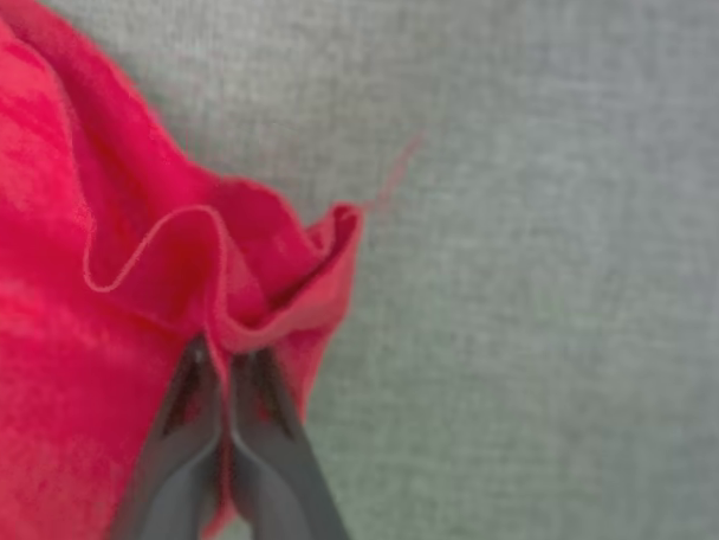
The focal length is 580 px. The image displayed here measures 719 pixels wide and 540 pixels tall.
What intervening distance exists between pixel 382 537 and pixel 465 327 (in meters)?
0.047

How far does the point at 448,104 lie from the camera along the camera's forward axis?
122 mm

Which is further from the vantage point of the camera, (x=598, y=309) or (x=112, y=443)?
(x=598, y=309)

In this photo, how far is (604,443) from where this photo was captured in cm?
13.1

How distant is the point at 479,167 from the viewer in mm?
124

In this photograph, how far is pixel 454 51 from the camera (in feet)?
0.401

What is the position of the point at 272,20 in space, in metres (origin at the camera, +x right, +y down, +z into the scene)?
(-0.017, -0.049, 0.115)

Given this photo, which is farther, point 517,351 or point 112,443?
point 517,351

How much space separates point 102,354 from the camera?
110mm

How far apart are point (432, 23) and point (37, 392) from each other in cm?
10.8

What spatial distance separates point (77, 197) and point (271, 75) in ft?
0.148

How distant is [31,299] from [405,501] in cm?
8.9

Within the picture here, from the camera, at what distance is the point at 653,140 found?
131mm

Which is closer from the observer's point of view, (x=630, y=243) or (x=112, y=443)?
(x=112, y=443)

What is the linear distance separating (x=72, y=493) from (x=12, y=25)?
0.310 feet

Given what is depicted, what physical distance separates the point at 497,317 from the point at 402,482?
0.039m

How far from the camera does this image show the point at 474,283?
124 millimetres

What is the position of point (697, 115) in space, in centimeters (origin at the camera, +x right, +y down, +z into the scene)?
(6.5, -3.0, 13.2)

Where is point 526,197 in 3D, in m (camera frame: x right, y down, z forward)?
(0.032, -0.014, 0.126)

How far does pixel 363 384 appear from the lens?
0.393 ft

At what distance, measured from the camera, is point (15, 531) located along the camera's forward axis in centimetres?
10.0
